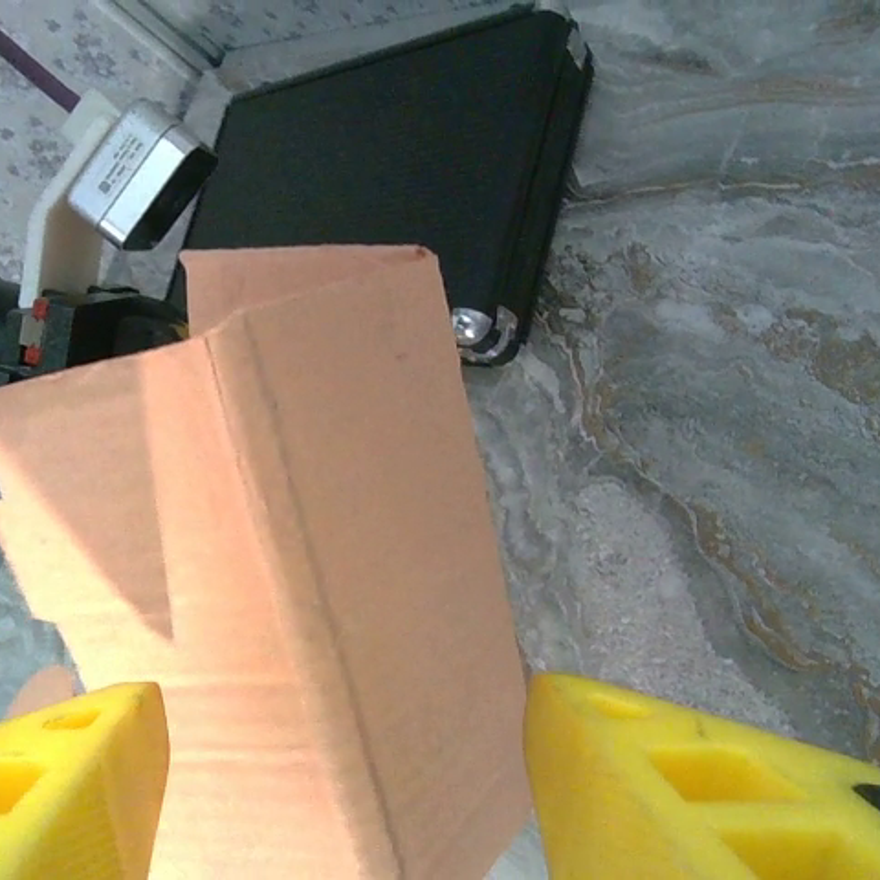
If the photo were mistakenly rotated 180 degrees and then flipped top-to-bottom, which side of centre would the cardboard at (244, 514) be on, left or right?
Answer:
right
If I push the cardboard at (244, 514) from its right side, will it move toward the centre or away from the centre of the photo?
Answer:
away from the centre
